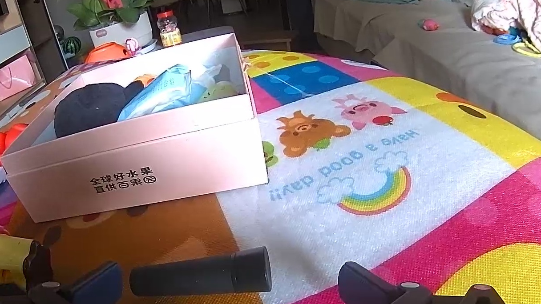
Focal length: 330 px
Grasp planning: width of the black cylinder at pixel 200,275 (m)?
0.019 meters

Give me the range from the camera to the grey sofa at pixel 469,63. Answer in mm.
551 millimeters

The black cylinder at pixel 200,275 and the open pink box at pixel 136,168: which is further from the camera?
The open pink box

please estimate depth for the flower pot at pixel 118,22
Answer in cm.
110.7 centimeters

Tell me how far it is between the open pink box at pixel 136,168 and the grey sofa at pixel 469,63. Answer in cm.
72.3 centimeters

